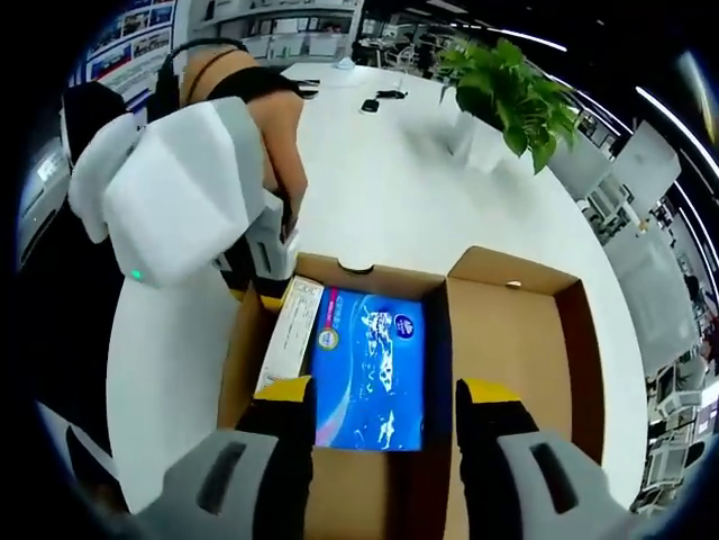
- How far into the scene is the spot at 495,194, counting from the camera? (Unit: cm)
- Roughly 46.6 centimetres.
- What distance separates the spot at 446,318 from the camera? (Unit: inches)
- The spot at 446,318 sits about 7.1 inches away.
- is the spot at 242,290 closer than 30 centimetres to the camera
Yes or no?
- yes
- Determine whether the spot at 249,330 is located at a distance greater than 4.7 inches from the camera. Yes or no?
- yes
